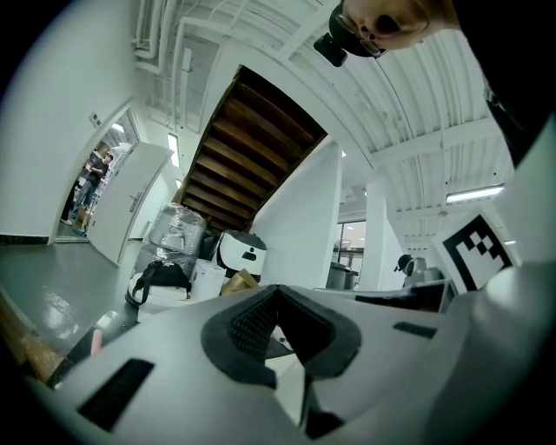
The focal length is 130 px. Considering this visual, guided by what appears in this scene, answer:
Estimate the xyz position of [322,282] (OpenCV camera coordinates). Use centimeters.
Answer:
(36.9, 50.0, 97.4)

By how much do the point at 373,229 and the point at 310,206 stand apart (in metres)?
0.95

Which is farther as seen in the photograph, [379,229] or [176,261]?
[379,229]

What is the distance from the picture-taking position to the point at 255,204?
7.323 feet

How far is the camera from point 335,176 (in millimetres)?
1266

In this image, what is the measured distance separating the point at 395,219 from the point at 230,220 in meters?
3.80

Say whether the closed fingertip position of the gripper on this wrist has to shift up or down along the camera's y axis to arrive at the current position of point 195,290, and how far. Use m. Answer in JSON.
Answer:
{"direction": "down", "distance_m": 0.481}

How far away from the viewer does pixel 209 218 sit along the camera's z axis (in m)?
2.10

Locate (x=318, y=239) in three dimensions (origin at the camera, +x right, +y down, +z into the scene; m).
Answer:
(0.372, 0.164, 1.146)

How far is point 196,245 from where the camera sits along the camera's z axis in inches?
48.16

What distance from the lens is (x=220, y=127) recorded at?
128.4 centimetres

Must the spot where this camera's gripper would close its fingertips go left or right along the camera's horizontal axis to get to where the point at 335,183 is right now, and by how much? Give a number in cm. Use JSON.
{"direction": "right", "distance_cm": 58.4}

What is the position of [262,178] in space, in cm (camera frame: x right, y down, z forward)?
(-20.7, -61.7, 183.0)

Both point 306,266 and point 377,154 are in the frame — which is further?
point 377,154

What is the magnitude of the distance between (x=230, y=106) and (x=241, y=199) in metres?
1.33

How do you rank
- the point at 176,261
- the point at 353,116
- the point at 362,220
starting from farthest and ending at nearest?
the point at 362,220, the point at 353,116, the point at 176,261

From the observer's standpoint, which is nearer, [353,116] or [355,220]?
[353,116]

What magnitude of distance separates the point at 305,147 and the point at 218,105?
119.9 centimetres

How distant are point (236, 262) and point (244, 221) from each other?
4.261ft

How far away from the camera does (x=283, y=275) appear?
1.31 metres

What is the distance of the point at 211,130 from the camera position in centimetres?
135.8

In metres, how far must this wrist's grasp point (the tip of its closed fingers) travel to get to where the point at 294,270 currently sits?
1.21

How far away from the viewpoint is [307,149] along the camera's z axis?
1637 mm

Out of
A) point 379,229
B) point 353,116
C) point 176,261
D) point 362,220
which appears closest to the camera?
point 176,261

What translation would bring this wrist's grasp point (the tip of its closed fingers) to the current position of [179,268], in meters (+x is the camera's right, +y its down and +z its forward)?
(-0.781, 0.325, 0.754)

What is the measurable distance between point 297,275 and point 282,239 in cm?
52.2

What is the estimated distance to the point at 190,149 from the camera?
8.036 feet
